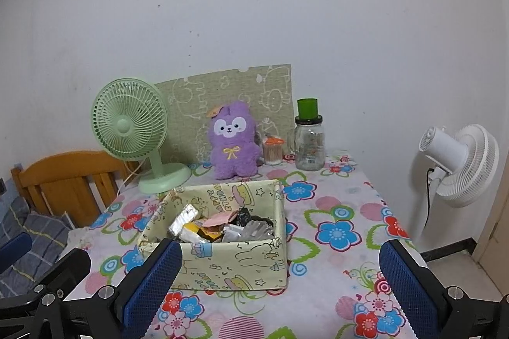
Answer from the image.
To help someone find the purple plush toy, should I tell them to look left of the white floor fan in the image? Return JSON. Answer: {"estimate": "yes"}
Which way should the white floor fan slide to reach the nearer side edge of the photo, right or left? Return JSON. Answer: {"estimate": "right"}
